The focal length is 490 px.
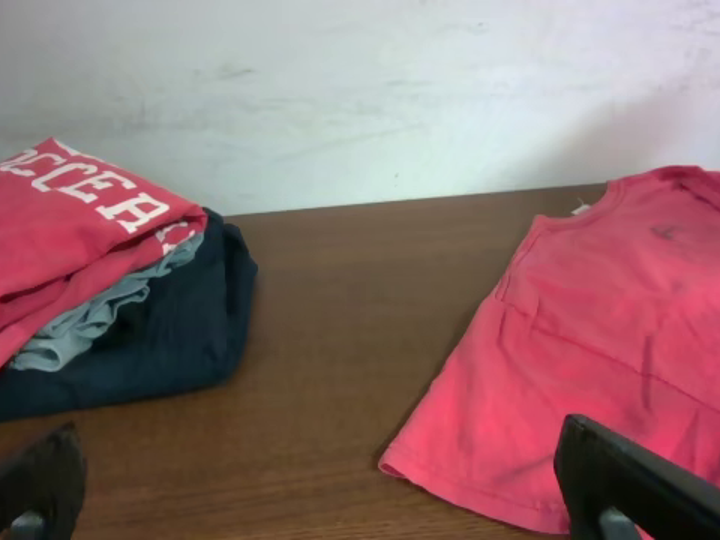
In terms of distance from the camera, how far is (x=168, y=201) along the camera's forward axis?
1.288ft

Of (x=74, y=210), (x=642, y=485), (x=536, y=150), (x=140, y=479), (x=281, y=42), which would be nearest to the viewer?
(x=642, y=485)

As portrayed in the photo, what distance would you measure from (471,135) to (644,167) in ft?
0.810

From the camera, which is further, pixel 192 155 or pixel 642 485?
pixel 192 155

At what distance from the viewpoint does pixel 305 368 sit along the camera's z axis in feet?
1.196

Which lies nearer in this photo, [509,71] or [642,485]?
[642,485]

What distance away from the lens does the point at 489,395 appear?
0.334m

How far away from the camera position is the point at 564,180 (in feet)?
2.179

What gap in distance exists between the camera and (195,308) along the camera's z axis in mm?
366

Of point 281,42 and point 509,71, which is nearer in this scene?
point 281,42

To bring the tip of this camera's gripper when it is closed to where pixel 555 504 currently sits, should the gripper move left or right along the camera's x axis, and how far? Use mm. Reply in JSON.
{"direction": "right", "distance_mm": 112}

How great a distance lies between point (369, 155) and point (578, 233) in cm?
25.4

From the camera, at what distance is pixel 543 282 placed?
45.2 cm

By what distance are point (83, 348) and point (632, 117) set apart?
2.170 feet

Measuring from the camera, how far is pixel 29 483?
7.4 cm

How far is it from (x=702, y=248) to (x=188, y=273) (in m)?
0.499

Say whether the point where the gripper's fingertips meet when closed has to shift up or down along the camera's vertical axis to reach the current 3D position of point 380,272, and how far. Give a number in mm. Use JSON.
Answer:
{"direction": "up", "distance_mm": 32}

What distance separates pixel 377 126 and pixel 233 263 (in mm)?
251

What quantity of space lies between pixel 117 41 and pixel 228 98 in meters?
0.128

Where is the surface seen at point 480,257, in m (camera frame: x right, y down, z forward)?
(0.122, -0.013, 0.507)

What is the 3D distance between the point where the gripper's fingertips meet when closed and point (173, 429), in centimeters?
25.6

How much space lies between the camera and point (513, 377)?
349 millimetres

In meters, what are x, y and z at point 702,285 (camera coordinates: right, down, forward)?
(0.300, 0.014, 0.448)

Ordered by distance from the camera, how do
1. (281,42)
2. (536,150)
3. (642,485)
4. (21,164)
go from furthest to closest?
(536,150) → (281,42) → (21,164) → (642,485)

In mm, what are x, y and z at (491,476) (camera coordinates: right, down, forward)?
(74, 118, 282)

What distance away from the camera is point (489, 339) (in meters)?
0.382

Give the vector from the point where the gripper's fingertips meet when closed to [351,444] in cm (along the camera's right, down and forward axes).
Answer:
(0.2, 7.5, 20.9)
